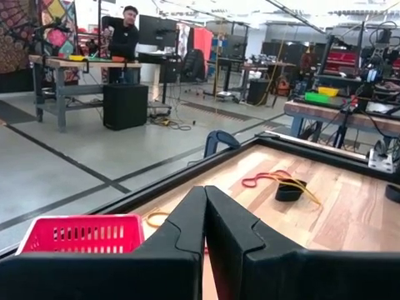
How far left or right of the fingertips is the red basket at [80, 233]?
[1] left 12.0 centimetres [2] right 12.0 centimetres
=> [1]
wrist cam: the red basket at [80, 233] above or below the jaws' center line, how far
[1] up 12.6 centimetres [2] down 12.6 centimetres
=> [2]
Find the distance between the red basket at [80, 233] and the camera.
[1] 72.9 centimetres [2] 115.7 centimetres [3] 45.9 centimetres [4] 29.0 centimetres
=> [4]
